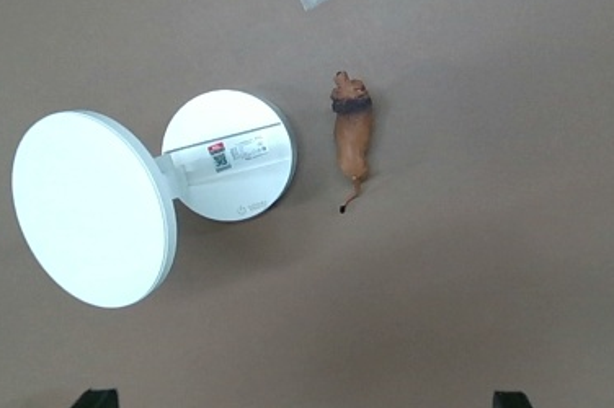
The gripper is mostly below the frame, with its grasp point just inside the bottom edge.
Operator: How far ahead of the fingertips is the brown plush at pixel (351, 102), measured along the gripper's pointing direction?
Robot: 0.360 metres
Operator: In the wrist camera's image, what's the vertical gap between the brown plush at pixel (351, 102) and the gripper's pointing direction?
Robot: Up by 0.084 metres
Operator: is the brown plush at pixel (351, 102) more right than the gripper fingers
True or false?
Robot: True
